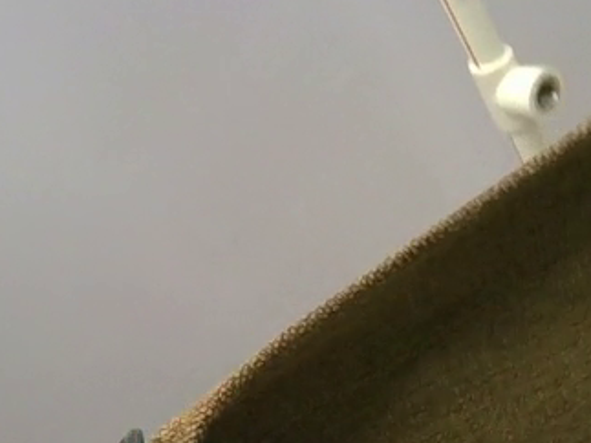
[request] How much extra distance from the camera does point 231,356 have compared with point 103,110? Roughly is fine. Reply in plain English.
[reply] 0.13 m, approximately.
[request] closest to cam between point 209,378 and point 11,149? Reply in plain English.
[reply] It looks like point 11,149 is nearer.
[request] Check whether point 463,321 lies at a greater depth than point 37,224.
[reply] no
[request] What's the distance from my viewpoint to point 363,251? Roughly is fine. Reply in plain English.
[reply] Depth: 0.91 m.
